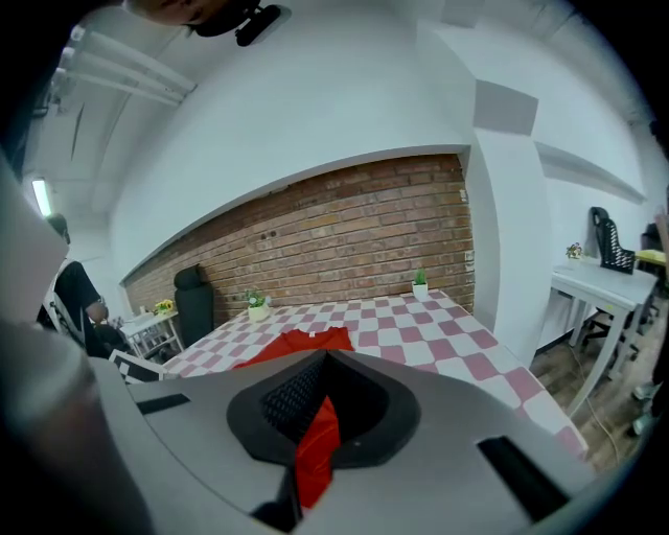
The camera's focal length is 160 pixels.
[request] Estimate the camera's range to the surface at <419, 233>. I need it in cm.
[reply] 70.2 centimetres
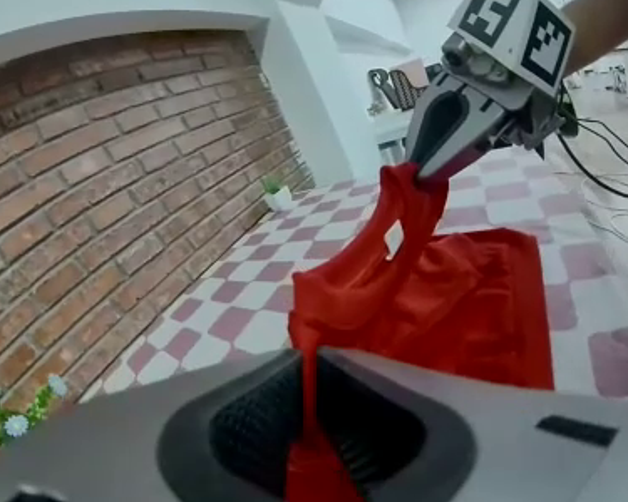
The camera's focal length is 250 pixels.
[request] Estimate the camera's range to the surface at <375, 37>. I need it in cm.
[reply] 201.9 centimetres
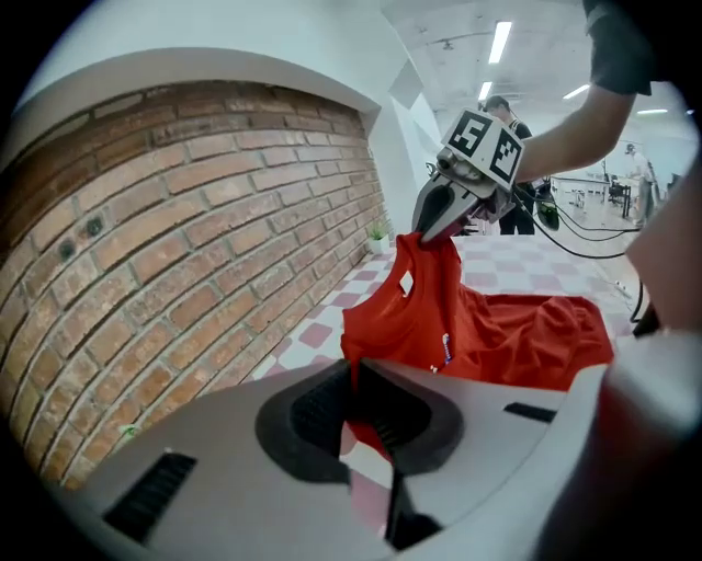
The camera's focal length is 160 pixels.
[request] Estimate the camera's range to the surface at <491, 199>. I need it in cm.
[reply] 16.3 centimetres
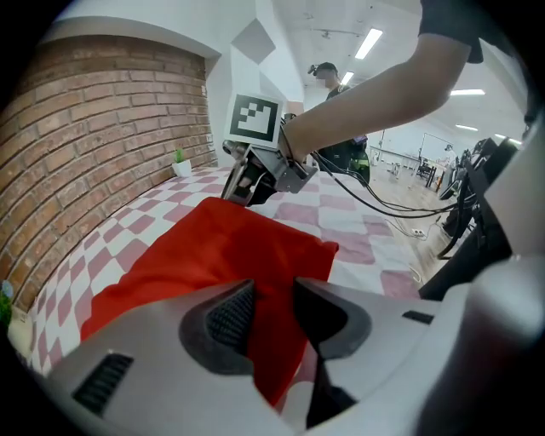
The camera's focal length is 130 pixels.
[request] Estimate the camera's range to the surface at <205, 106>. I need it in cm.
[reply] 59.1 centimetres
